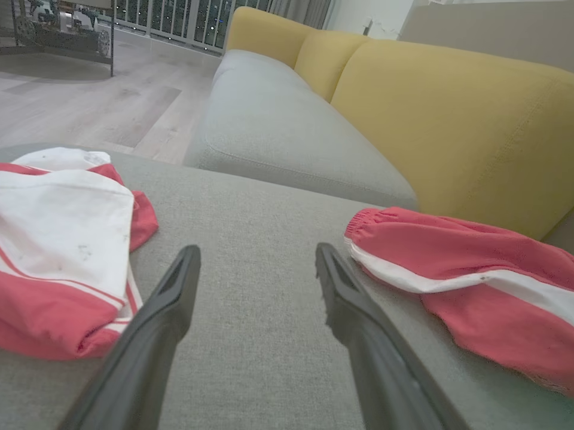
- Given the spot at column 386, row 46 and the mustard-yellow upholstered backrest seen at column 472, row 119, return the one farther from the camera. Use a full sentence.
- Given the spot at column 386, row 46 and the mustard-yellow upholstered backrest seen at column 472, row 119, the farther one from the lens is the spot at column 386, row 46.
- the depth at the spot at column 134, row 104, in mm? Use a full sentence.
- The camera sees the spot at column 134, row 104 at a depth of 1632 millimeters.
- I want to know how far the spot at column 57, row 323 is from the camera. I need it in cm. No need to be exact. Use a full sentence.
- Measured from the camera, the spot at column 57, row 323 is 12 centimeters away.
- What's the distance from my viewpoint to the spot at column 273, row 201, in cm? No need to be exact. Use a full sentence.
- The spot at column 273, row 201 is at a depth of 39 centimeters.
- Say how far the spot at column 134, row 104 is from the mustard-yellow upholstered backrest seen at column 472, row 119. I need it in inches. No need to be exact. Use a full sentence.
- The estimated distance from the mustard-yellow upholstered backrest seen at column 472, row 119 to the spot at column 134, row 104 is 65 inches.
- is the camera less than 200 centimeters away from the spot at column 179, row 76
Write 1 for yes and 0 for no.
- 0
